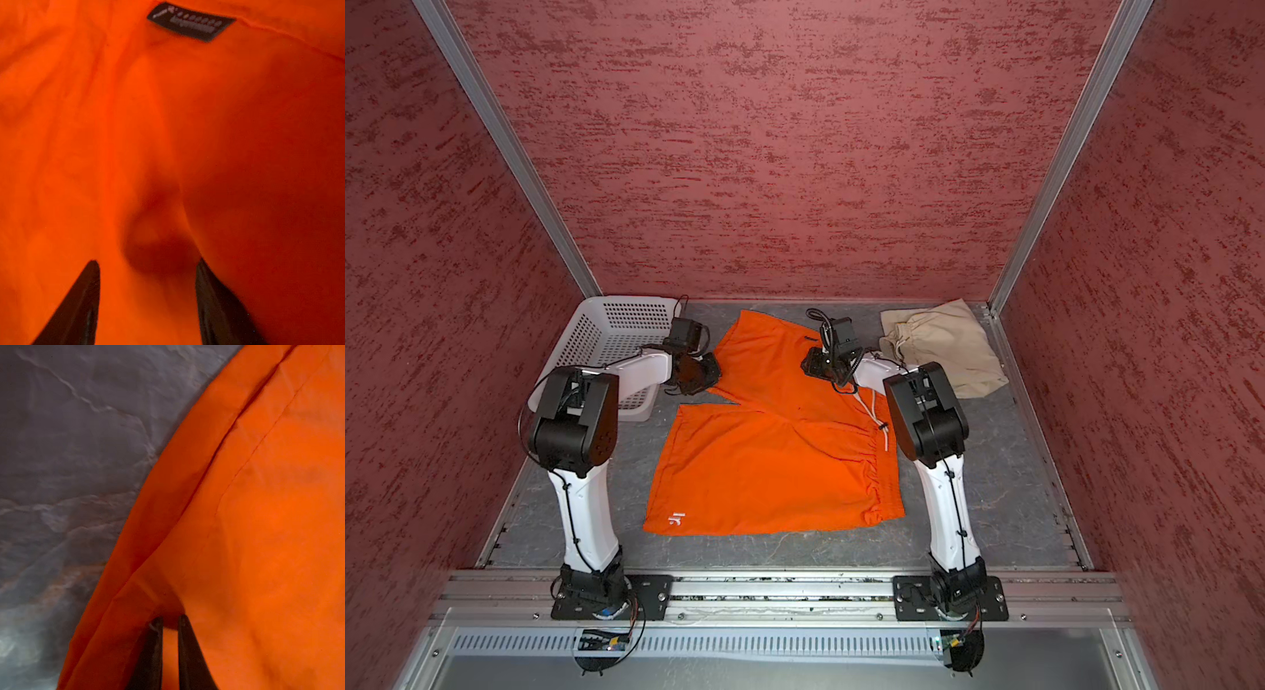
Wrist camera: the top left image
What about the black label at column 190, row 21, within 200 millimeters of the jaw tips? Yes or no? Yes.
